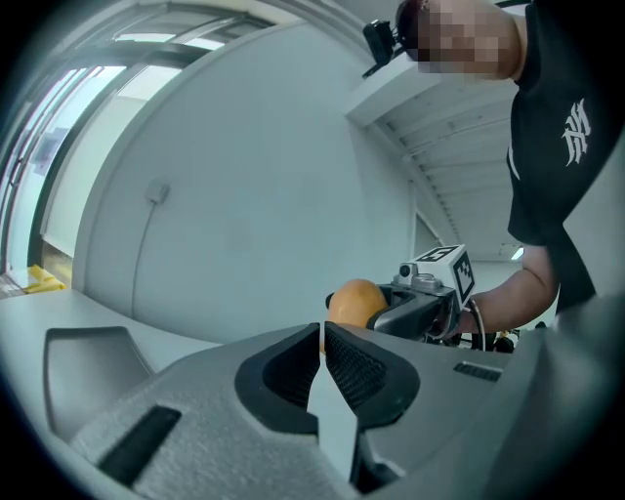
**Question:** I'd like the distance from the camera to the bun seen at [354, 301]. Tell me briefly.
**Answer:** Around 0.14 metres.

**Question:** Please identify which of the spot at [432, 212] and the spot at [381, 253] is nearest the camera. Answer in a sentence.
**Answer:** The spot at [381, 253] is closer.

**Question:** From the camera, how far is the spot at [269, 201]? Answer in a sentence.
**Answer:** The camera is 0.70 metres from the spot at [269, 201].

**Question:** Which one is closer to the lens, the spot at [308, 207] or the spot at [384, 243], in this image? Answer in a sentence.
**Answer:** That's the spot at [308, 207].

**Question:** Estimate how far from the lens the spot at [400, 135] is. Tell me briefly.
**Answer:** 1.26 metres from the camera.

